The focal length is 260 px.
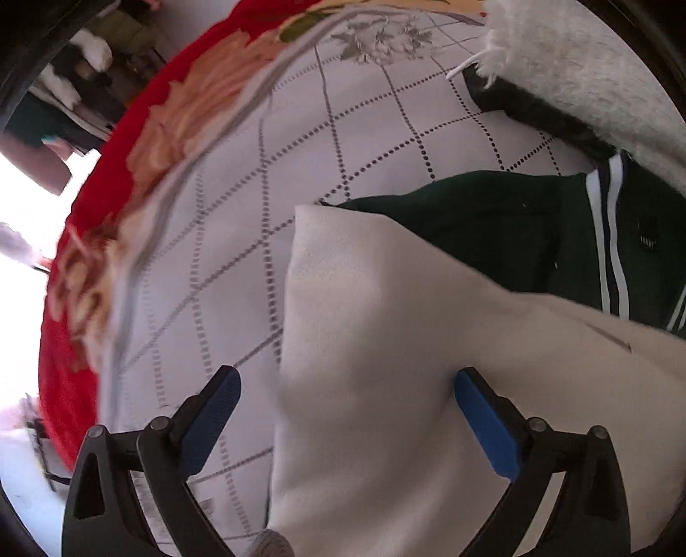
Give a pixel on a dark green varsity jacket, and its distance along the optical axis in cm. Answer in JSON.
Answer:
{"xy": [505, 231], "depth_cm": 11.1}

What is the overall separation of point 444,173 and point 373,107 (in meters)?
0.073

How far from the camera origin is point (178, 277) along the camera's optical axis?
0.154 m

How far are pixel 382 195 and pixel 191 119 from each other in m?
0.241

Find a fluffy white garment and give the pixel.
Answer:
(591, 76)

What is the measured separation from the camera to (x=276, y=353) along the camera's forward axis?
129 millimetres

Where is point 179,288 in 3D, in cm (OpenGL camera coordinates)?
(-11.1, 0.3, -15.2)

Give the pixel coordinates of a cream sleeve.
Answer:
(386, 386)

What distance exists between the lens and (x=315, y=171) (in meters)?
0.145

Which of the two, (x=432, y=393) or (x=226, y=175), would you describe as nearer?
(x=432, y=393)

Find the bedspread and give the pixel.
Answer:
(239, 223)

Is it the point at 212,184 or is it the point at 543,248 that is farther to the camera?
the point at 212,184

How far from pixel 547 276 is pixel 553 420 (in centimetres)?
7.2

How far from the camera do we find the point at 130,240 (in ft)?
0.593

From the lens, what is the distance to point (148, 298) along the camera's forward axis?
15.9 centimetres

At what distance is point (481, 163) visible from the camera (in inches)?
4.82

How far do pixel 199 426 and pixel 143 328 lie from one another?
13.9 centimetres

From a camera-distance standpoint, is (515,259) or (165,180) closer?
(515,259)

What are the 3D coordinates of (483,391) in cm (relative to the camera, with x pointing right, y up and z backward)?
(5.0, -3.5, -8.0)

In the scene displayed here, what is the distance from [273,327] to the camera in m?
0.132

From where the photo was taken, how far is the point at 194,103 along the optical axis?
0.209 metres
